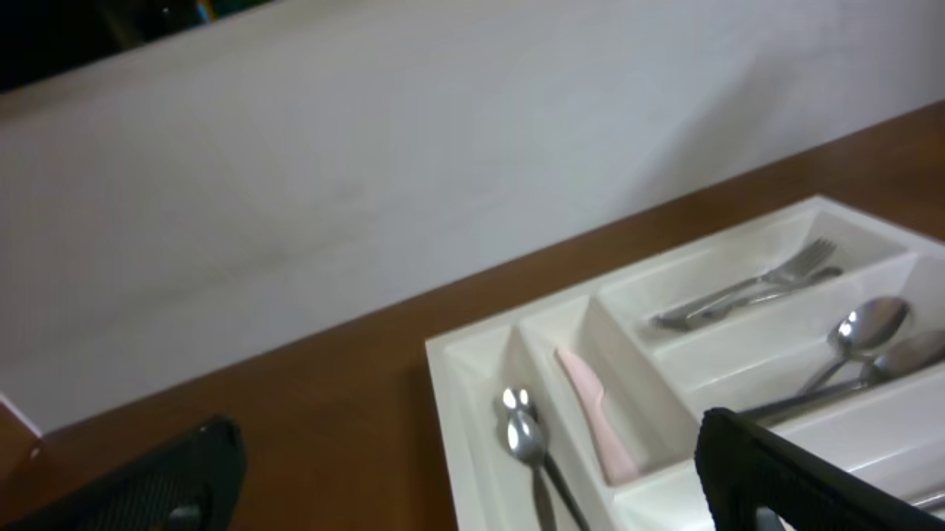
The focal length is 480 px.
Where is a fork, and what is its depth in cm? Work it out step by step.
Pixel: (812, 255)
Opposite edges: (668, 327), (835, 246)
Span in pixels = √((835 - 668)² + (327 - 246)²) = 186 px
Actual span ≈ 18.4 cm
Depth = focal length × actual span / span in pixels = 480 × 18.4 / 186 = 47.5 cm
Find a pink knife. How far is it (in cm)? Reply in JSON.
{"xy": [617, 465], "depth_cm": 35.6}
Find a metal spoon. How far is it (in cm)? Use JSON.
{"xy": [867, 326], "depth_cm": 38.1}
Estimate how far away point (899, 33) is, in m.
0.640
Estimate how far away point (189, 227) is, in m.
0.573
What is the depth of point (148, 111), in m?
0.513
